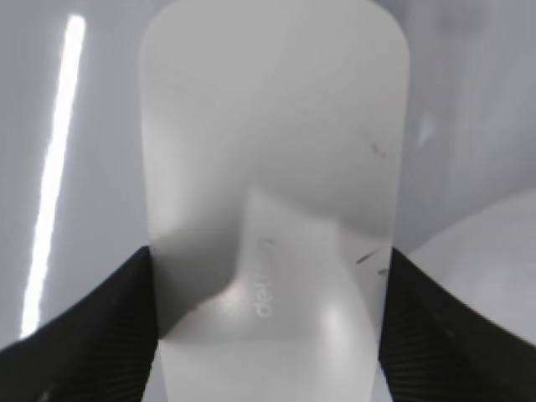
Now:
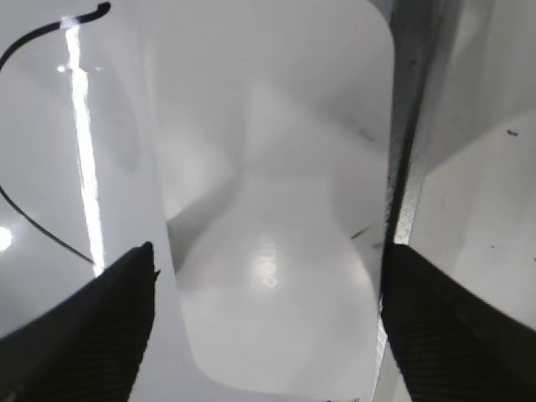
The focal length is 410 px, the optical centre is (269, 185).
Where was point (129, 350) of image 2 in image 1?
on the gripper
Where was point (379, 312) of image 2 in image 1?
on the gripper
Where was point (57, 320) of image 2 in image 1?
on the gripper
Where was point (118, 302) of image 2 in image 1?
on the gripper
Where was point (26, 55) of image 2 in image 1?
out of view
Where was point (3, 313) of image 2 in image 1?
out of view
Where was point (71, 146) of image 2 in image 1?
out of view
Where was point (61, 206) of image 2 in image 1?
out of view
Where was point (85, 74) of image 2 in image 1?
out of view
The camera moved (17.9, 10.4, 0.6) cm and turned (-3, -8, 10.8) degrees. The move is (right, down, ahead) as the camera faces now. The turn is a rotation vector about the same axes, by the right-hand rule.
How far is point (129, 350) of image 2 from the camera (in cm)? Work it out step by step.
Same point in image 1: it moves with the camera, so can't triangulate
Depth ≈ 10.1 cm
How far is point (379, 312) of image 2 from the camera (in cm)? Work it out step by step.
Same point in image 1: it moves with the camera, so can't triangulate
Depth ≈ 12.4 cm
